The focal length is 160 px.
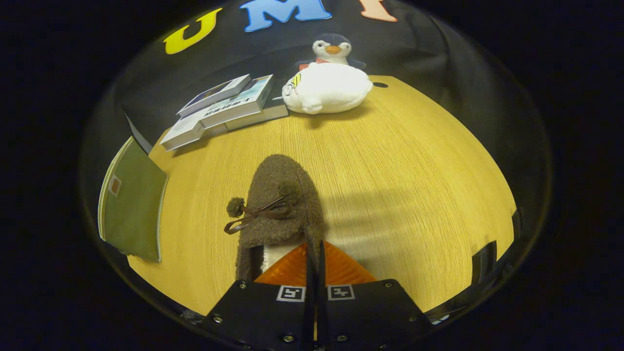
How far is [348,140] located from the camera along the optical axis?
27.4 centimetres

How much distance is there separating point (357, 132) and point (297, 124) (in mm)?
125

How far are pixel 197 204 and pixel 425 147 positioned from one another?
44.5 cm

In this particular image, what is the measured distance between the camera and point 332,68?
0.825ft

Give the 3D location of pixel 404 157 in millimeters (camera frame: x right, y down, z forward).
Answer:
(149, -46, 238)

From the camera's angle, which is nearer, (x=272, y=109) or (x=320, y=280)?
(x=320, y=280)

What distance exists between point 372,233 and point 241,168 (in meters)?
0.245

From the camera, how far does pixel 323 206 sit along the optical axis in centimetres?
20.8

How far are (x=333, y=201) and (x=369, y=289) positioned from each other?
0.152 metres

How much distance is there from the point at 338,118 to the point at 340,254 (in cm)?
29.8

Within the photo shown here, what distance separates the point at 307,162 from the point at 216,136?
0.274 metres

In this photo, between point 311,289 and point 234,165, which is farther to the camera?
point 234,165

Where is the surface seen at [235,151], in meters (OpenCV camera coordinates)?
(-0.167, -0.070, 0.294)

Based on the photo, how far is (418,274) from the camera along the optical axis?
13.8 centimetres

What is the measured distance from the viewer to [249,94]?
12.19 inches

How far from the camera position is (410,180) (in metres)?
0.214

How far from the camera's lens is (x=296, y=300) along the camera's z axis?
0.057 metres

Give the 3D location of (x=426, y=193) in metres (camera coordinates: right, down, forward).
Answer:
(0.163, 0.021, 0.197)

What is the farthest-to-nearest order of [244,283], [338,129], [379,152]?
[338,129], [379,152], [244,283]

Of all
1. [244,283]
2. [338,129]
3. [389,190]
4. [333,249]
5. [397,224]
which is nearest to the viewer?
[244,283]

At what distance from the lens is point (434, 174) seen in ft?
0.699

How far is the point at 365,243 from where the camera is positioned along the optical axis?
173 mm
